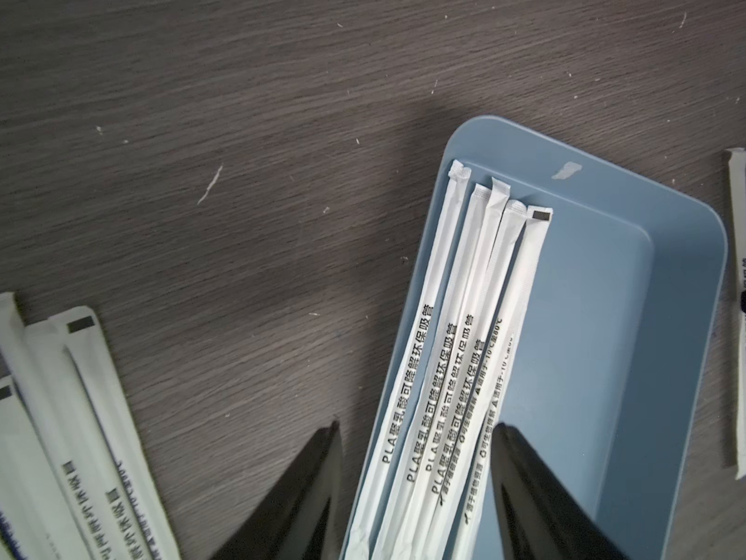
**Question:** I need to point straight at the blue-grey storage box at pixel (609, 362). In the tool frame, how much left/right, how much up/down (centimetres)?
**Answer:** 13.8 to the right, 6.2 down

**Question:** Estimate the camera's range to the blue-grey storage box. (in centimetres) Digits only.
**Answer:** 21.6

